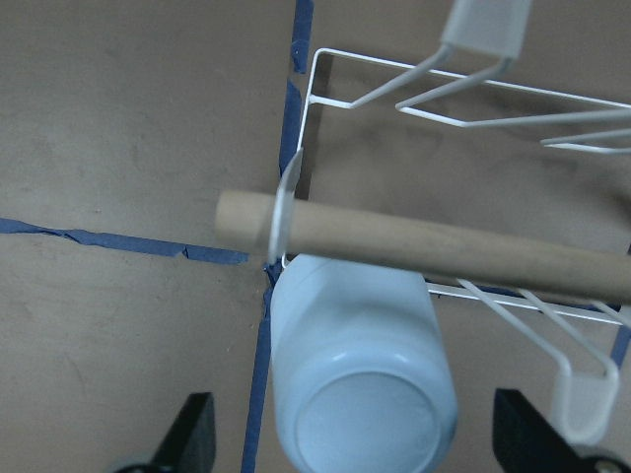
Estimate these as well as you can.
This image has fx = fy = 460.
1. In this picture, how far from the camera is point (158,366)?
around 0.315 metres
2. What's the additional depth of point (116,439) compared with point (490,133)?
around 0.060 metres
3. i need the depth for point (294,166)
around 0.277 metres
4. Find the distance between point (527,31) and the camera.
around 0.257 metres
